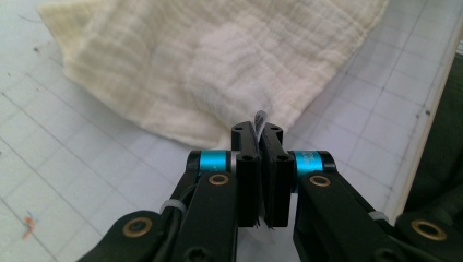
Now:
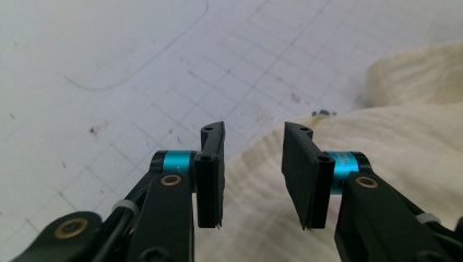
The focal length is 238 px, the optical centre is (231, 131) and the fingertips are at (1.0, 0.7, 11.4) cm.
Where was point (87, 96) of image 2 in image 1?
[35, 26]
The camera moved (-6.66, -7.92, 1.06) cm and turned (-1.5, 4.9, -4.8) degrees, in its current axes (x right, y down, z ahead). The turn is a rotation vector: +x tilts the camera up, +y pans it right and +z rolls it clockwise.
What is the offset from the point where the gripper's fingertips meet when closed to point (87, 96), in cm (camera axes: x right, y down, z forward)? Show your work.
Same point in image 1: (35, 26)
Lens distortion: small
With the camera's turn undone = (35, 26) rotated by (1.5, -4.9, 4.8) degrees = (6, -9)
Shift in y = -9 − 96 = -105 px
Pixels from centre = -9 − 131 = -140 px
Depth = (focal length × move down − pixels from centre × move ahead) / shift = (238 × (-7.92) − (-140) × 1.06) / (-105) = (-1884.96 − (-148.4)) / (-105) = -1736.56 / (-105) = 16.5 cm
Right of the camera = (x − centre x) × depth / focal length = (87 − 231) × 16.5 / 238 = -10.0 cm
Down from the camera = (y − centre y) × depth / focal length = (96 − 131) × 16.5 / 238 = -2.4 cm
From the fingertips = (right, down, depth) − fingertips = (-10.0, -2.4, 16.5) − (1.0, 0.7, 11.4) = (-11.0, -3.1, 5.1) cm
If I closed now, would that point be between the fingertips? no
